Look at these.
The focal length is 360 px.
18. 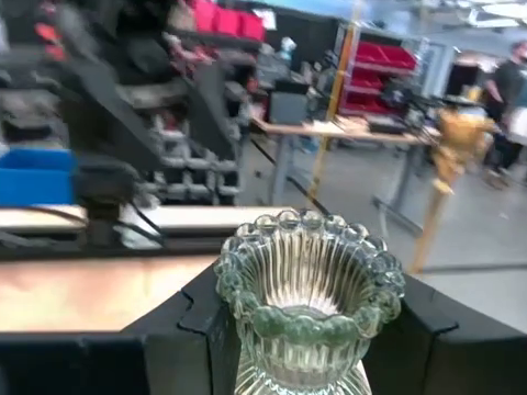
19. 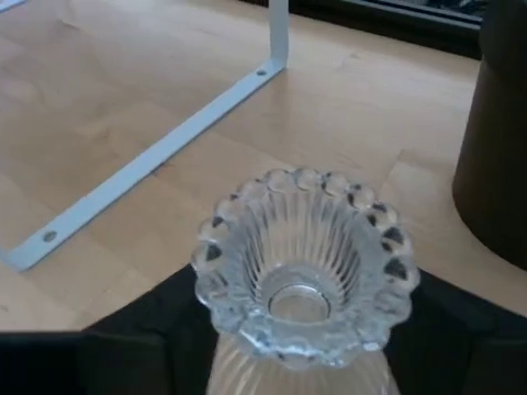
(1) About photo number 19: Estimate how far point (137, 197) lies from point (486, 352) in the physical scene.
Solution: around 0.17 m
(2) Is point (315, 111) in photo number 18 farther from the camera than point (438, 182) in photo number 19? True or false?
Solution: true
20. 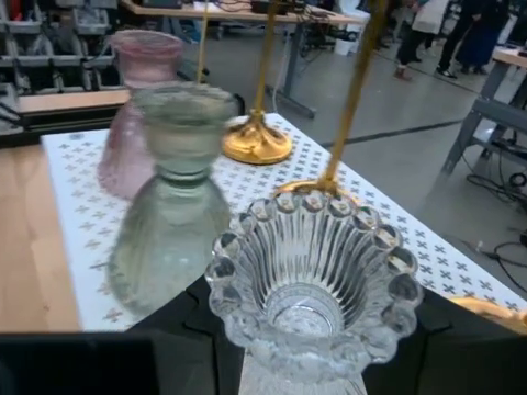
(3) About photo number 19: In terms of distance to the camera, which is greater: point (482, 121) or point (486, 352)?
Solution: point (482, 121)
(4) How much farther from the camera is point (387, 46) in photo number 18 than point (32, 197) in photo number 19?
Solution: 4.33 m
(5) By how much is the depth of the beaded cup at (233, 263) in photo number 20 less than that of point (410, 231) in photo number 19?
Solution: 0.09 m
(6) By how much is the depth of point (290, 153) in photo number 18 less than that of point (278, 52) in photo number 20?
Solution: 1.35 m
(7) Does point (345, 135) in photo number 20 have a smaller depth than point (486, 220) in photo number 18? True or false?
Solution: true
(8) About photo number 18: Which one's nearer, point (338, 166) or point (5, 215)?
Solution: point (5, 215)
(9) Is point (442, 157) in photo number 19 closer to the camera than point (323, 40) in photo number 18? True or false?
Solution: true
